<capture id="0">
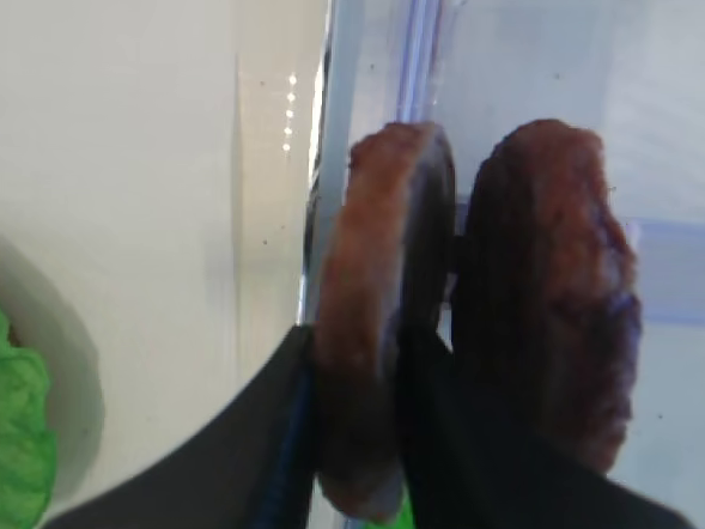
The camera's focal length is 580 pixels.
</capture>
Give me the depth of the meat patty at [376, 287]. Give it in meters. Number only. 0.099
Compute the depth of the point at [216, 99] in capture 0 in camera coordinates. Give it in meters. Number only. 0.173
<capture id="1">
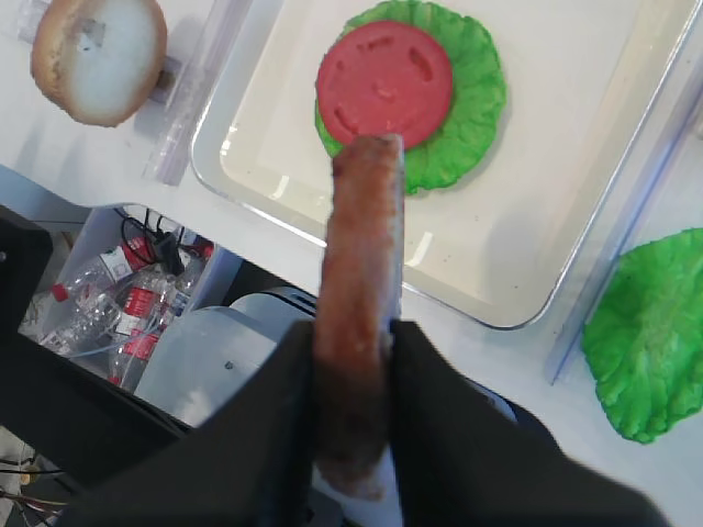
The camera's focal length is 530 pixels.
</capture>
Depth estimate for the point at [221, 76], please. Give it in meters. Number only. 0.361
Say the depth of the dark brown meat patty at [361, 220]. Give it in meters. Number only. 0.105
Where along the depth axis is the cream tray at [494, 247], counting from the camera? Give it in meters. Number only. 0.344
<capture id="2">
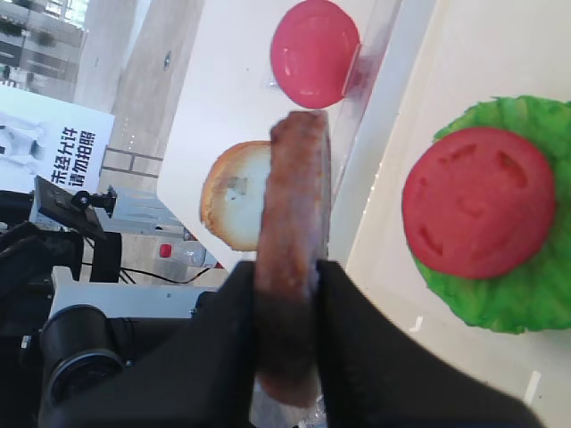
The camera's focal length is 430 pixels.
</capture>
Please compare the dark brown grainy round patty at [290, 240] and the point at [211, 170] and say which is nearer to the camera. dark brown grainy round patty at [290, 240]
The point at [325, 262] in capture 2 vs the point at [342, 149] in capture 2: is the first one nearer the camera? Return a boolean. True
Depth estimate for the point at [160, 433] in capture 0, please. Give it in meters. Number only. 0.207
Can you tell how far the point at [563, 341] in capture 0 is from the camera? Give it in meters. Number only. 0.096
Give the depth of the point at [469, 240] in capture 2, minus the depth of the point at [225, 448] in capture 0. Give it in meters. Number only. 0.151
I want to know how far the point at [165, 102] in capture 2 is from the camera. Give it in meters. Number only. 3.743
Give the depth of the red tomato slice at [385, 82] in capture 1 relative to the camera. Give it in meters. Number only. 0.329
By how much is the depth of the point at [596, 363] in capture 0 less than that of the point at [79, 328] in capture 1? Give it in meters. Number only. 0.919
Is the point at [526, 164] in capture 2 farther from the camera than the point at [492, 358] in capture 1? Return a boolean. False
